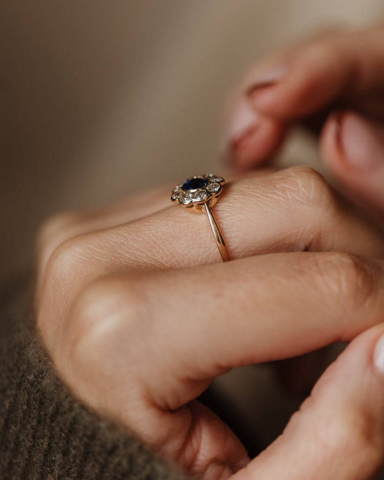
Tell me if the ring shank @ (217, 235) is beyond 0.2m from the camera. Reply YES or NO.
NO

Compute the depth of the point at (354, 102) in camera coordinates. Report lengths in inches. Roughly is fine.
I'd say 7in.

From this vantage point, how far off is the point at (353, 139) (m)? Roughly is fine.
Roughly 0.15m.

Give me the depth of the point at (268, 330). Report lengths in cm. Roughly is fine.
Close to 11cm.

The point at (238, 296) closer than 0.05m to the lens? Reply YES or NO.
NO

